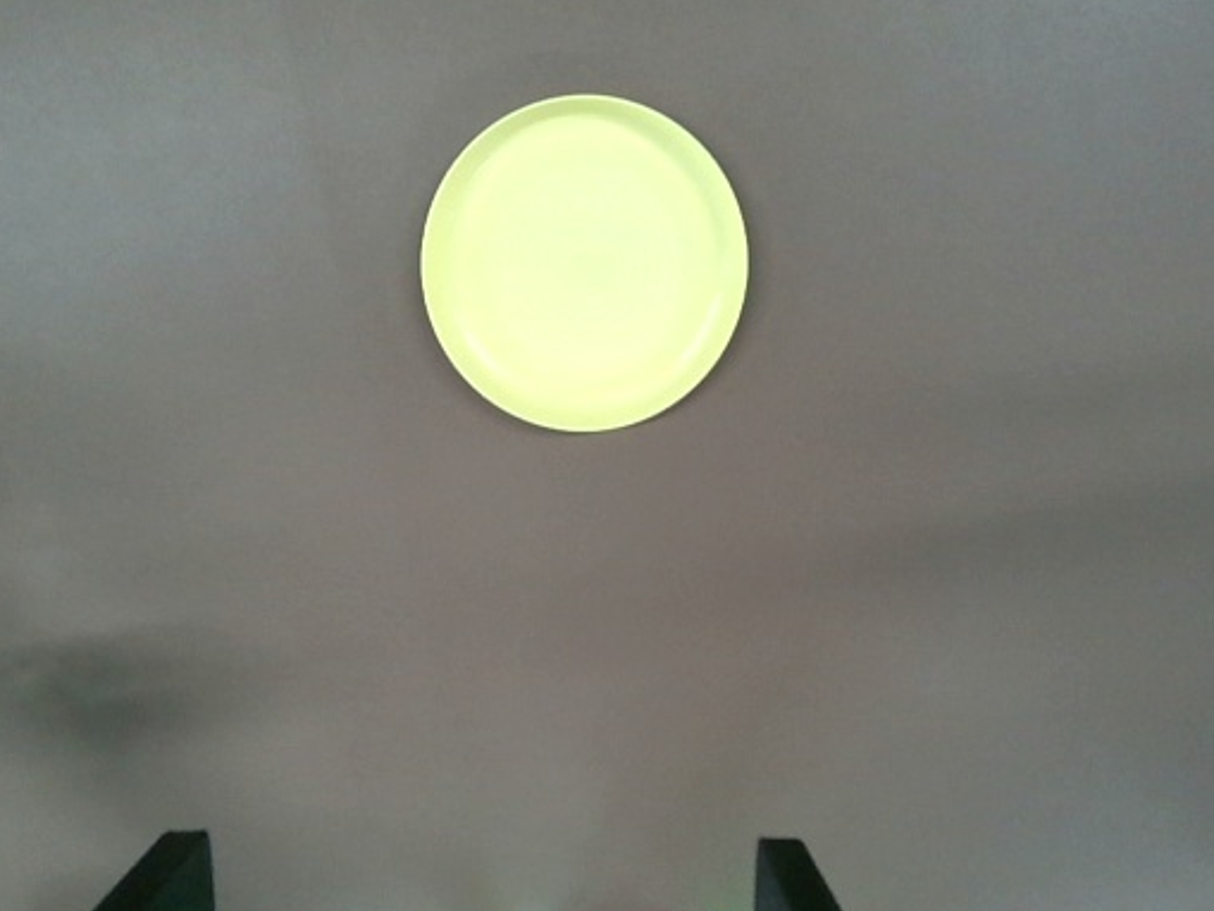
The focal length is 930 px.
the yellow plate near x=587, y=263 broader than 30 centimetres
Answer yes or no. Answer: no
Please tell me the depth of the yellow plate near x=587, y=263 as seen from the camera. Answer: Close to 53.4 centimetres.
